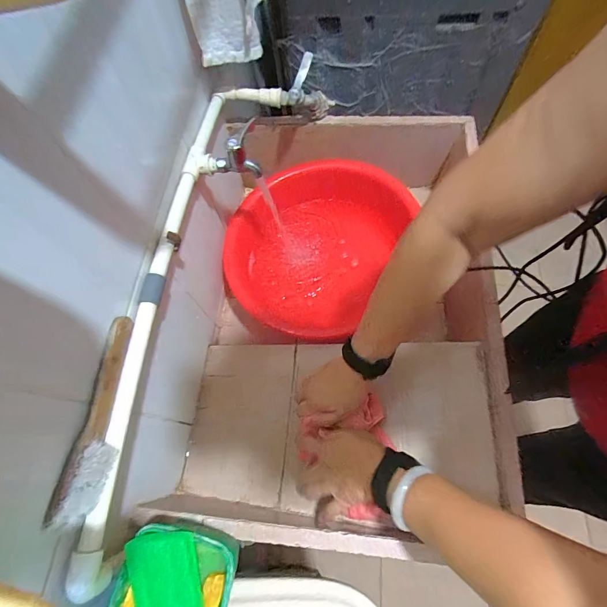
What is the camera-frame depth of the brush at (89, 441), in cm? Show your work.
Edges: (131, 319), (58, 528)
Actual size across the line of sight ≈ 22.7 cm
Size in pixels = √((131 − 58)² + (528 − 319)²) = 221 px
Focal length ≈ 350 px
Distance from the camera = focal length × actual size / size in pixels = 350 × 22.7 / 221 = 36.0 cm
